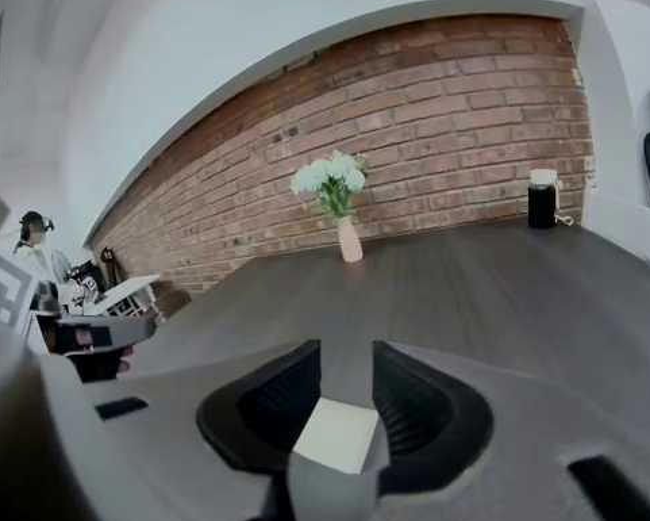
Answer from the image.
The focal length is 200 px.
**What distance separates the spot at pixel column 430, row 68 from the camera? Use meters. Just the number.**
0.409

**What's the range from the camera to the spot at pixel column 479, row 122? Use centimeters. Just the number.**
42.8

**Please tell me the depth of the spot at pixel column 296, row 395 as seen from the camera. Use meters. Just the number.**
0.088

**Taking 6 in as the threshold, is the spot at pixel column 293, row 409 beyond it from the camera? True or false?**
False.

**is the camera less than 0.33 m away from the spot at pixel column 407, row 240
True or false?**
False.

